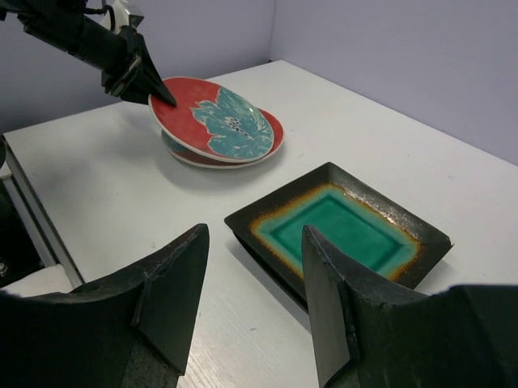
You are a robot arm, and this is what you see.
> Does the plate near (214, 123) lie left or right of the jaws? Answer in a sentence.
Relative to the end effector, the plate near (214, 123) falls on the left.
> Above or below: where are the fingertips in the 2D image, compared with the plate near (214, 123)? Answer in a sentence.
In the 2D image, the fingertips are below the plate near (214, 123).
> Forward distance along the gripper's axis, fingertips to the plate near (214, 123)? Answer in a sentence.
Measured along the approach axis, the fingertips are short of the plate near (214, 123) by 14.1 in.
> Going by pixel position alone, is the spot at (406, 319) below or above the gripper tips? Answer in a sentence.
The spot at (406, 319) appears below the gripper tips in the picture.
